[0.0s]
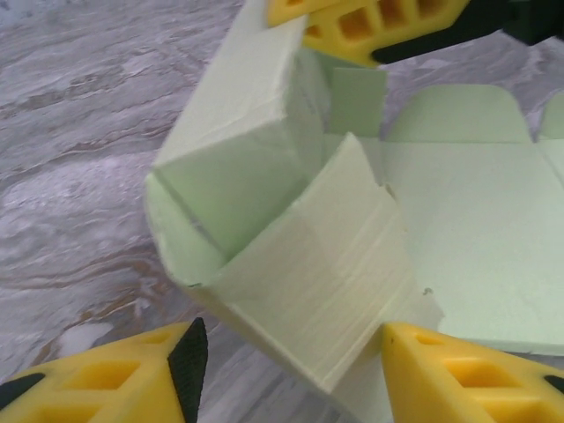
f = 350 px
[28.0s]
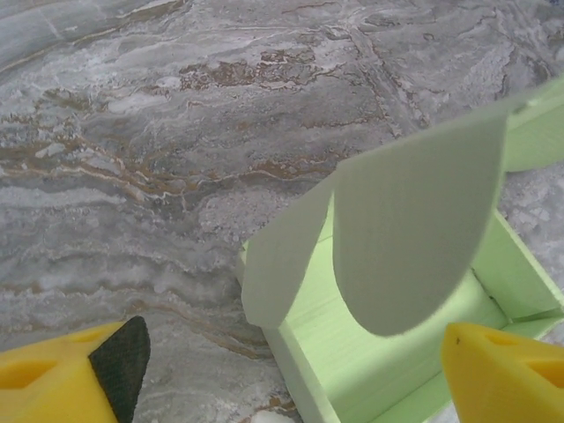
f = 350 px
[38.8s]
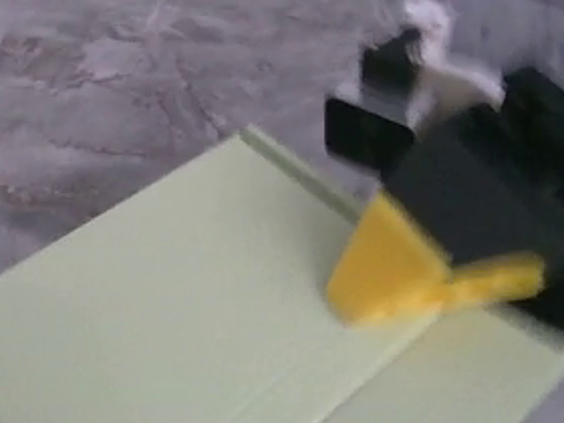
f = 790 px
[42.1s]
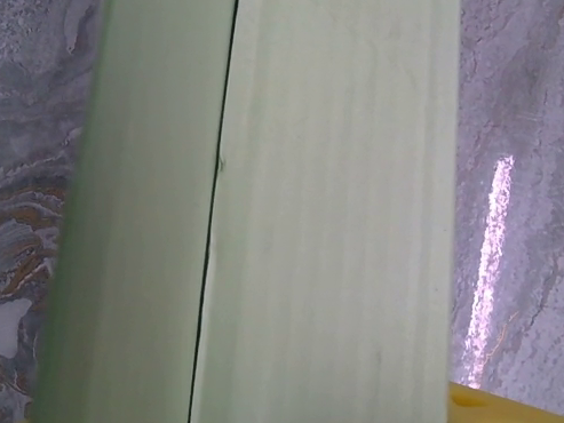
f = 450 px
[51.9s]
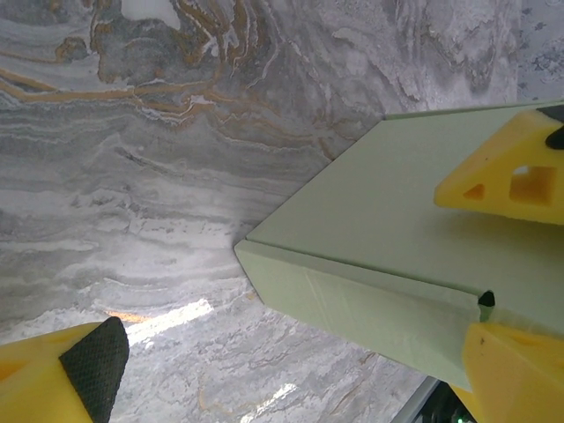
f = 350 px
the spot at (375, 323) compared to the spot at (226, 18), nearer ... The spot at (375, 323).
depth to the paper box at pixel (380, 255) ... 11.9cm.
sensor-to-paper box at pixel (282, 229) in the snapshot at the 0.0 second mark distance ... 6.7cm.
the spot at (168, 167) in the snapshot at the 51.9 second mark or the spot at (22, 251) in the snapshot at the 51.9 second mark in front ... The spot at (22, 251) in the snapshot at the 51.9 second mark.
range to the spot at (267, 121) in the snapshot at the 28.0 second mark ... 25.7cm.
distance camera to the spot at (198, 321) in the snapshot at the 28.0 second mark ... 18.4cm.
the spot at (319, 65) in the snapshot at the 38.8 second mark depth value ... 57.9cm.
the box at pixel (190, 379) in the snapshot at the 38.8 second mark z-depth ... 23.2cm.
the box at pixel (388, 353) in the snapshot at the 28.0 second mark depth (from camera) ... 19.6cm.
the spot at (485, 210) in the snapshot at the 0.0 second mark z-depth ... 19.9cm.
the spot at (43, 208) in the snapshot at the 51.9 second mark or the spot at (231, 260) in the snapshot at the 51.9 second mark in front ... The spot at (43, 208) in the snapshot at the 51.9 second mark.
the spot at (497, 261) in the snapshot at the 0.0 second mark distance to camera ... 17.4cm.
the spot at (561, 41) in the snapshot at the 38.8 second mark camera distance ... 73.8cm.
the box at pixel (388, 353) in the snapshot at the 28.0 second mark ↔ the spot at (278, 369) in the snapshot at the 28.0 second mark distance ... 6.4cm.
